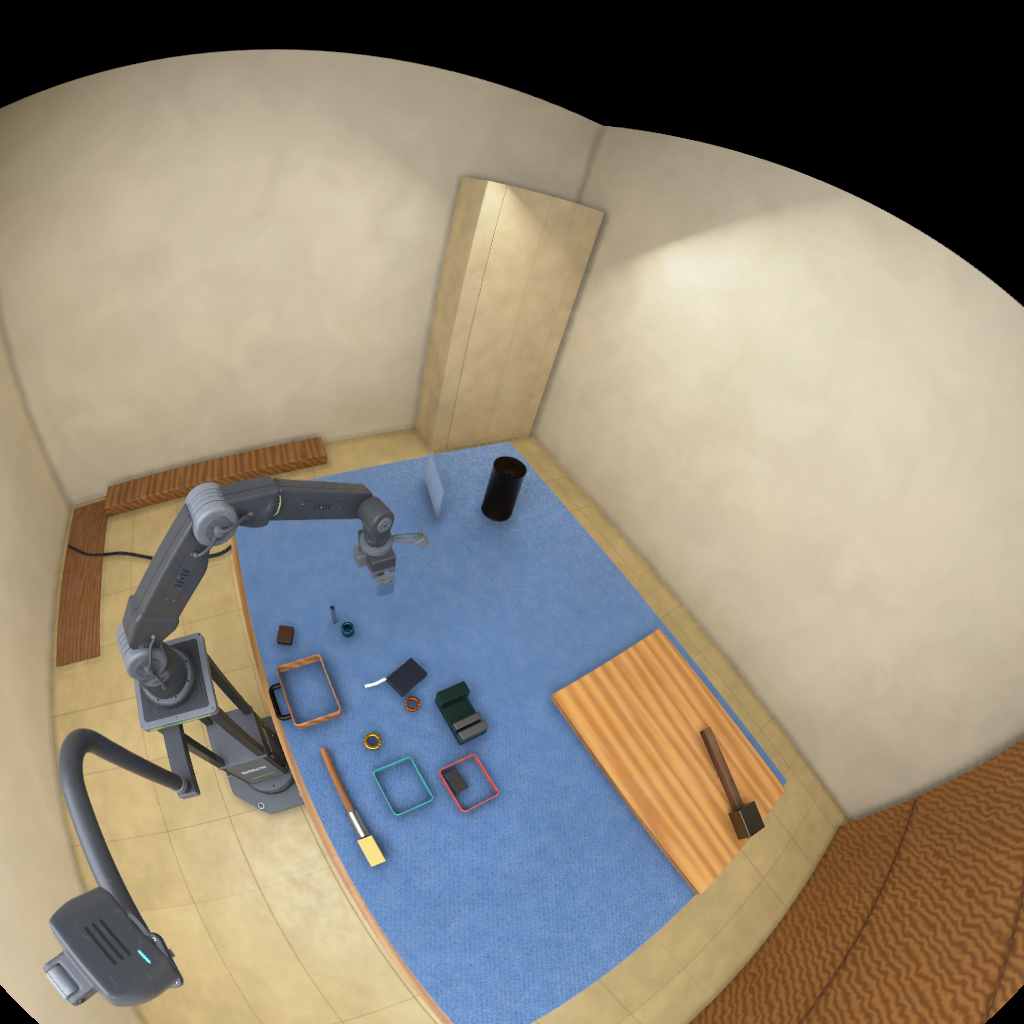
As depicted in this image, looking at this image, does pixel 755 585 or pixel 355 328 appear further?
pixel 355 328

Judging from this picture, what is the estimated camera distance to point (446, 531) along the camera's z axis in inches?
53.34

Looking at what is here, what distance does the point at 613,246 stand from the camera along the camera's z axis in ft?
6.941

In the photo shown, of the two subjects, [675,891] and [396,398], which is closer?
[675,891]

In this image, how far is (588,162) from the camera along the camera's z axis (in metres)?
2.001

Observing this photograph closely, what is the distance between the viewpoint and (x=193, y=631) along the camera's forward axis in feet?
4.859

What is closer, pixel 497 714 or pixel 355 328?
pixel 497 714

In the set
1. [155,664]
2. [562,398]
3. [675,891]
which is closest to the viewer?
[155,664]

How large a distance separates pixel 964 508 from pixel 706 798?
148.9 cm

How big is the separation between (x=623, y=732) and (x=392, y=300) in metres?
2.364

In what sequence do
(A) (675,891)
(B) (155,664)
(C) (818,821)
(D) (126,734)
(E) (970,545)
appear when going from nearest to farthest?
(B) (155,664) < (A) (675,891) < (E) (970,545) < (D) (126,734) < (C) (818,821)

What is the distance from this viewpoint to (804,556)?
1.661m

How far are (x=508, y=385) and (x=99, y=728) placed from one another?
302.8cm

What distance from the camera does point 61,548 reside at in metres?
1.407

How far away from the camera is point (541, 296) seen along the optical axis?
232.4cm

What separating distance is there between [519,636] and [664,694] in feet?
1.508

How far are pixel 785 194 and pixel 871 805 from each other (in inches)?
124.94

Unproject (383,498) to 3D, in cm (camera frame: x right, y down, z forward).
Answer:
(-43.8, -4.6, 138.6)

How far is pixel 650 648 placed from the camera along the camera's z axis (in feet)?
3.900

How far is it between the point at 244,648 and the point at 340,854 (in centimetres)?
122.2

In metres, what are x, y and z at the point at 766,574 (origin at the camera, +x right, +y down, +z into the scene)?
(1.297, 0.319, 1.857)

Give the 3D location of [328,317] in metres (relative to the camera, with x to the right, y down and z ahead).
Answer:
(-1.017, -1.078, 2.006)

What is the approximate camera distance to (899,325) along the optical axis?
1039mm
